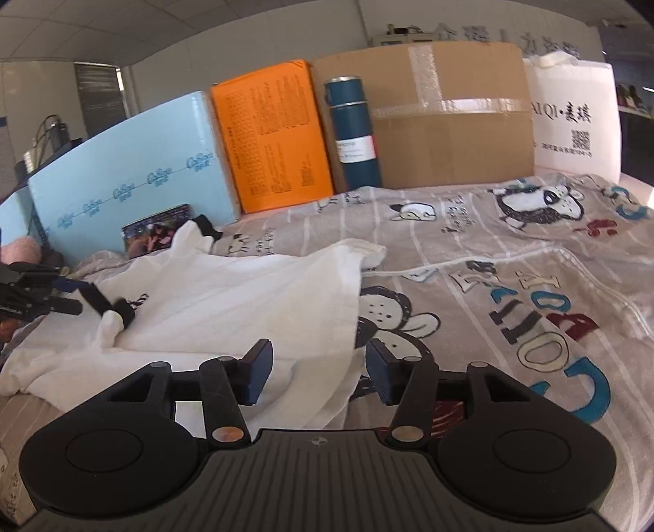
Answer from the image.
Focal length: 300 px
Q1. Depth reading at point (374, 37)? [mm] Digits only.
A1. 2924

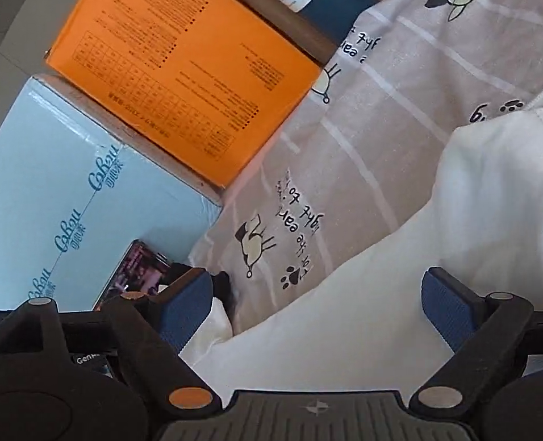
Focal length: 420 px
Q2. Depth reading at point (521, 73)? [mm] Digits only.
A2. 168

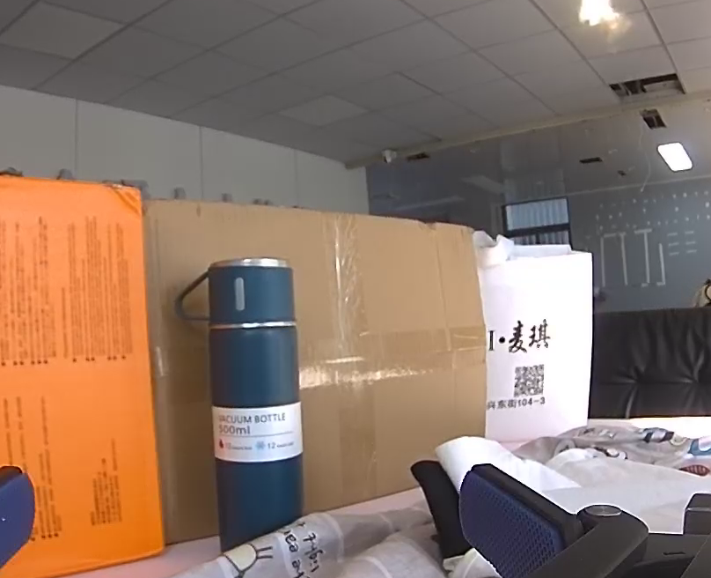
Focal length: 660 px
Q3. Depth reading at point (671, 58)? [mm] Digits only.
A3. 4020

